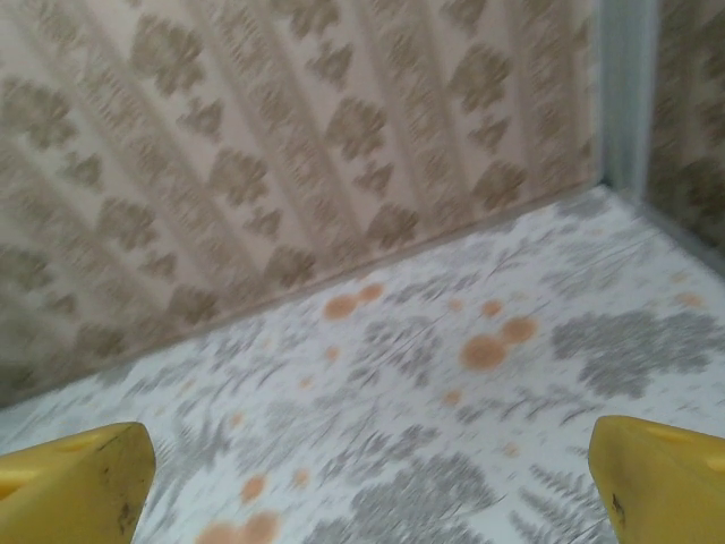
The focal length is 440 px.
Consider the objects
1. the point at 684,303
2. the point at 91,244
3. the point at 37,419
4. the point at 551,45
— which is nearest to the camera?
the point at 684,303

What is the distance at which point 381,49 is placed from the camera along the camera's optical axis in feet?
1.431

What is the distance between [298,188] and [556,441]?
36.1cm

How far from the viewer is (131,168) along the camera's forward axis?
1.528 feet

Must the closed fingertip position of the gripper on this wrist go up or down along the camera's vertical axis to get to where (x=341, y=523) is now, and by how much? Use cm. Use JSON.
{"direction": "down", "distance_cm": 15.6}

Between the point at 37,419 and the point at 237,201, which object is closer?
the point at 237,201

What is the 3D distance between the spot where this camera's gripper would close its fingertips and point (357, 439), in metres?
0.311

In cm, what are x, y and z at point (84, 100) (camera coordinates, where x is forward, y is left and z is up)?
(42.1, 27.1, 16.5)

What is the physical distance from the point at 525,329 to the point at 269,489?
26.8cm

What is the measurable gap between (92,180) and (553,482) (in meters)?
0.514

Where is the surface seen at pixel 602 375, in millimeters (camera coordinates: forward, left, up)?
(352, -189, -83)

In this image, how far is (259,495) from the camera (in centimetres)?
37.5

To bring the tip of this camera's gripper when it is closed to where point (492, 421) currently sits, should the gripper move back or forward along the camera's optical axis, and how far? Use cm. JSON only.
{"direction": "forward", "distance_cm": 26.2}

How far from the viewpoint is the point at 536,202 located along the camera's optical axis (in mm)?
556

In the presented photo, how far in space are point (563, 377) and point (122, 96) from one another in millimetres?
478

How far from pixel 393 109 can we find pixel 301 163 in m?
0.116

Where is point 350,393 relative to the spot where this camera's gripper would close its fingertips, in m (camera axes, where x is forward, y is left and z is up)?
(0.329, 0.016, -0.081)

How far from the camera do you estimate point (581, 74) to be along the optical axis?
482mm

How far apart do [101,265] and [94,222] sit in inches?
2.35

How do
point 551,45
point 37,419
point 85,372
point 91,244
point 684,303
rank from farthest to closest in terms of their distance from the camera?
point 85,372, point 37,419, point 91,244, point 551,45, point 684,303

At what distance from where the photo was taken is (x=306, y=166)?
1.623ft

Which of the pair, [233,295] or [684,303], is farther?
[233,295]

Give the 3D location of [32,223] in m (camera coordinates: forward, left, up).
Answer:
(0.484, 0.369, 0.053)

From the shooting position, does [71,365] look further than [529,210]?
Yes

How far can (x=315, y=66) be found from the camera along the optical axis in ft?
1.430

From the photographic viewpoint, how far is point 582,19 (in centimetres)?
45.0

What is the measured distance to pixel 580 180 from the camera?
0.559 metres
